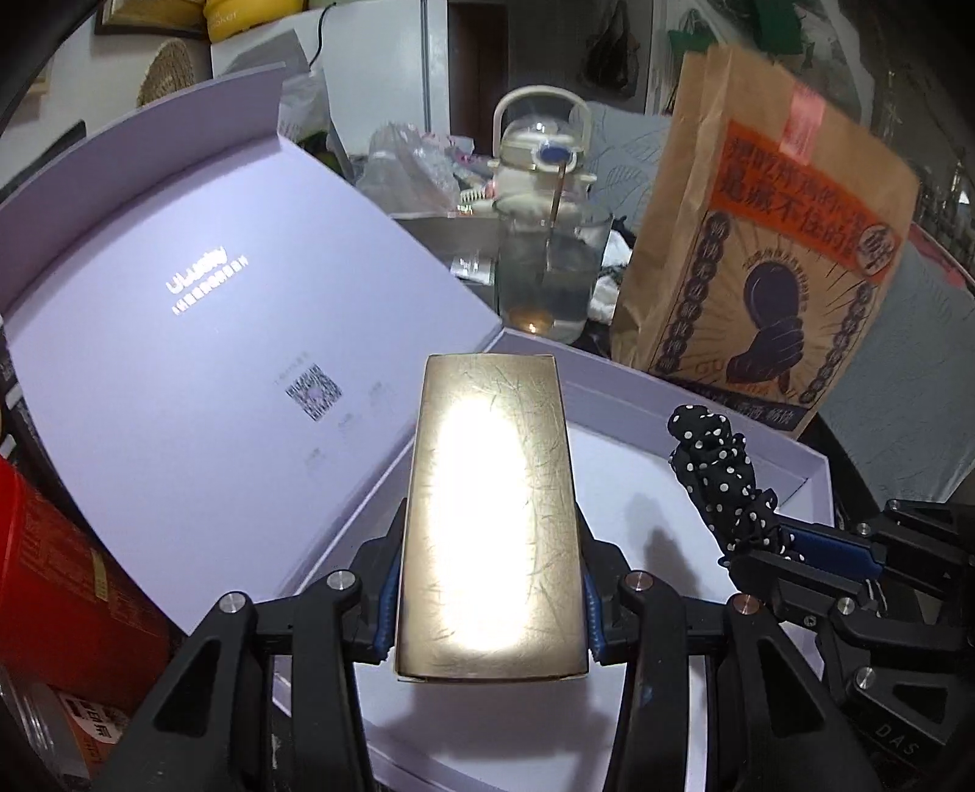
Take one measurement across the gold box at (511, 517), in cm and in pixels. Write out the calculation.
Actual size ≈ 4.3 cm
Edges: (406, 517), (576, 517)
Size in the image = 576 - 406 = 170 px
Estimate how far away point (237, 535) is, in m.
0.113
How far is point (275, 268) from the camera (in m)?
0.152
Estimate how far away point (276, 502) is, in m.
0.126
